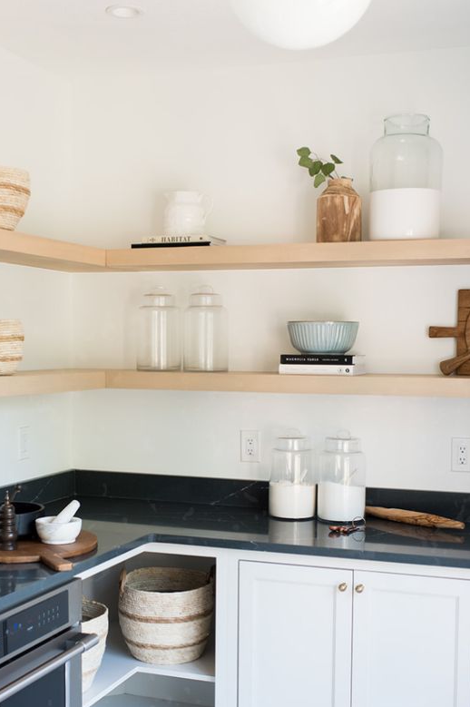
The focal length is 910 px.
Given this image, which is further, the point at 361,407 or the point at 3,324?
the point at 361,407

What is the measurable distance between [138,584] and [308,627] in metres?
0.76

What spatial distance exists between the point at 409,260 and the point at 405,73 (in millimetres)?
672

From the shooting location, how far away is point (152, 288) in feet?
11.1

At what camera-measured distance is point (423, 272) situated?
121 inches

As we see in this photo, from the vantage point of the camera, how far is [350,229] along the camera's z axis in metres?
2.98

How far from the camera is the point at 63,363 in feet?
11.4

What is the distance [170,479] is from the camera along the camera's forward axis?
3.36m

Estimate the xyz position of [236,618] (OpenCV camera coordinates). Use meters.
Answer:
(0.00, 0.81, 2.74)

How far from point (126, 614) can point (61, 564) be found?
0.67 m

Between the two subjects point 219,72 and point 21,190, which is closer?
point 21,190

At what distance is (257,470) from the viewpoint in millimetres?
3261

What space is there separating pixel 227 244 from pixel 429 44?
3.07ft

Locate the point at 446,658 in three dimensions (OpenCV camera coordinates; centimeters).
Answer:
(60, 86, 254)

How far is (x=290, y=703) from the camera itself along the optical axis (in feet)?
8.83

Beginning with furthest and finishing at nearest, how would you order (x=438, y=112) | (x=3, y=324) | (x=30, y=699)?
1. (x=438, y=112)
2. (x=3, y=324)
3. (x=30, y=699)

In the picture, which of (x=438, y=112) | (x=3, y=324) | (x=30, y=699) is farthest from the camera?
(x=438, y=112)

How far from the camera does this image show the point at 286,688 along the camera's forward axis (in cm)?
269

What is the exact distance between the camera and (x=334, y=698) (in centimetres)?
264

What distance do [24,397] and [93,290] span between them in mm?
516

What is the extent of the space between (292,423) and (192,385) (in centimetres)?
41

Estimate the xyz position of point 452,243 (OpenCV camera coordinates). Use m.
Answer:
(0.66, -0.33, 2.79)

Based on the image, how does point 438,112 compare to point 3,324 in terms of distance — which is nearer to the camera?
point 3,324
